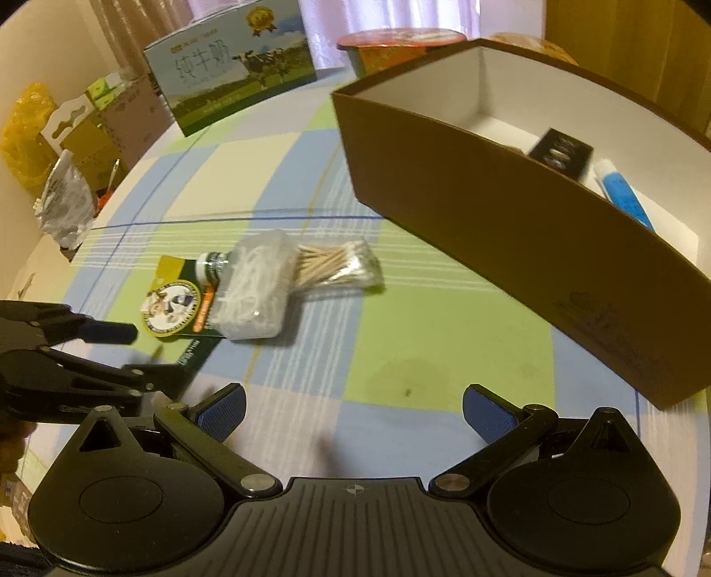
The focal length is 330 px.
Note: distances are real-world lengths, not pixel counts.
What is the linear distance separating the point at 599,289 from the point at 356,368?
0.170 metres

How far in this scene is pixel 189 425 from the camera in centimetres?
7.7

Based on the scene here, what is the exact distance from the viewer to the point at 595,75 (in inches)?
8.41

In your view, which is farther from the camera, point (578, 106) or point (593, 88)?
point (578, 106)

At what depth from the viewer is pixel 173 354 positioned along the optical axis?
26.3cm

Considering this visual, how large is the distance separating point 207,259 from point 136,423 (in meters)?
0.222

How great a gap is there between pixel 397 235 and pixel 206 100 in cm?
46.1

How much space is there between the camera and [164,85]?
400 millimetres

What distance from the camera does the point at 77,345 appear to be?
29.3cm

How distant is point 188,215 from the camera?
1.210 feet

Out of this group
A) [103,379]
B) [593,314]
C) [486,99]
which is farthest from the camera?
[486,99]

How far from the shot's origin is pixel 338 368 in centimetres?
23.4

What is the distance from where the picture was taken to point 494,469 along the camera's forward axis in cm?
6.1

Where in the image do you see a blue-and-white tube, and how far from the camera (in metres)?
(624, 195), 0.243 metres

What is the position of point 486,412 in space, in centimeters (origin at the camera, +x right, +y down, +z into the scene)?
(4.8, 3.8, 11.0)

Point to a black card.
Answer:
[561,152]

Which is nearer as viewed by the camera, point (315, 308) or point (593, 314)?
point (593, 314)

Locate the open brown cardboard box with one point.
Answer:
[511,222]

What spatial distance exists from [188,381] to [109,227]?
348 millimetres

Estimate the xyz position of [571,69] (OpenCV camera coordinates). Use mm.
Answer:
(235, -258, 232)
